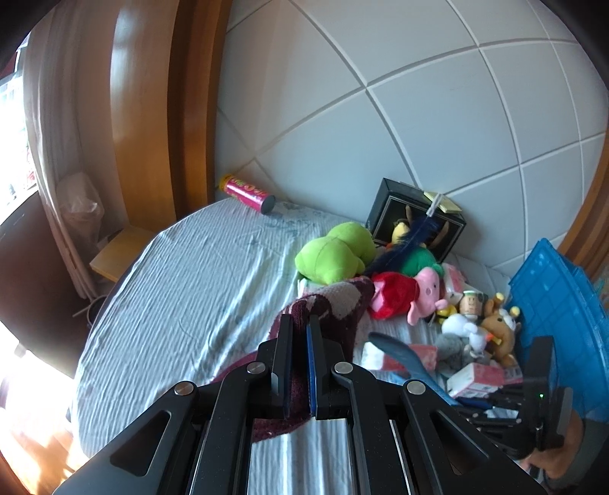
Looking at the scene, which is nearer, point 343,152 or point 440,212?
point 440,212

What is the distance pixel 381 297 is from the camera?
0.457 metres

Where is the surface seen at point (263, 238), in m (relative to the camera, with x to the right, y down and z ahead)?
(-0.102, -0.058, 0.634)

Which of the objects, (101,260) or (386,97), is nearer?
(386,97)

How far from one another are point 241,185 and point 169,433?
745 millimetres

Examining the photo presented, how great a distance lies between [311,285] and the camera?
478mm

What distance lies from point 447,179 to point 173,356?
0.885 metres

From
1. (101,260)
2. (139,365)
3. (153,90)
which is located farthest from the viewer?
(101,260)

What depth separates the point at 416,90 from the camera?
48.1 cm

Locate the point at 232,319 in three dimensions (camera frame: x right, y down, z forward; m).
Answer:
(-0.133, 0.116, 0.438)

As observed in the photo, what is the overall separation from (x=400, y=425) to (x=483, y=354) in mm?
500

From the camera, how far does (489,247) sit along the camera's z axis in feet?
2.398

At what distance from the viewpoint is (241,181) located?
0.725 meters

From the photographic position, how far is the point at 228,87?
578 millimetres

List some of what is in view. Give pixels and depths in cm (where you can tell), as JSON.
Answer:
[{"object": "pink tube", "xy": [247, 192], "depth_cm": 70.0}, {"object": "striped bedsheet", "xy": [198, 289], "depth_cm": 47.5}, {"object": "blue container", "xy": [563, 305]}]

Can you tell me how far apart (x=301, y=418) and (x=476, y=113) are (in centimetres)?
83.5

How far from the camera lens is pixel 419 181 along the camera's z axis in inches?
26.23

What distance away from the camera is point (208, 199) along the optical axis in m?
0.754
